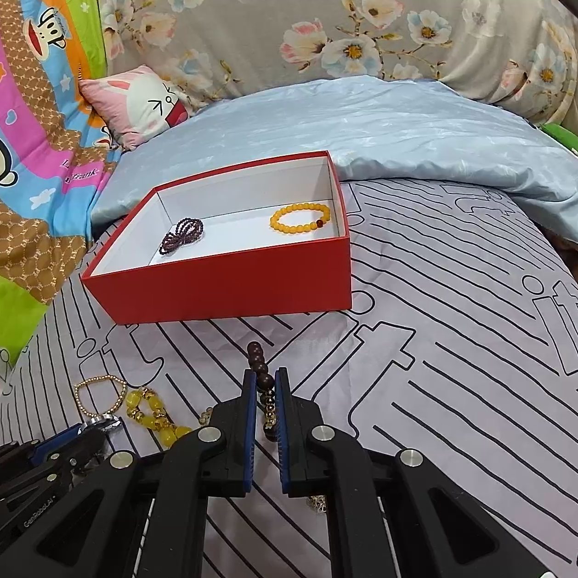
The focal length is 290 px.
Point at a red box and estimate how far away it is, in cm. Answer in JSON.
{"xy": [228, 280], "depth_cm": 19.8}
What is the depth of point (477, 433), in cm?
12.5
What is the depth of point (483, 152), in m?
0.304
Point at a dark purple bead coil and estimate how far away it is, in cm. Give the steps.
Location: (181, 234)
Endpoints: (159, 244), (203, 223)
Size in pixels = sqrt((203 - 159)^2 + (244 - 223)^2) = 49 px
Physical size ≈ 5.7 cm
Distance = focal length * physical size / size in pixels = 290 * 5.7 / 49 = 33.7 cm
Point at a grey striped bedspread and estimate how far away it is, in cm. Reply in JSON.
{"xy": [471, 367], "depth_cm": 15.2}
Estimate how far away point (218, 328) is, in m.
0.228
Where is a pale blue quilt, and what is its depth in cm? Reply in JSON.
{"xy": [425, 128], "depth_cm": 38.4}
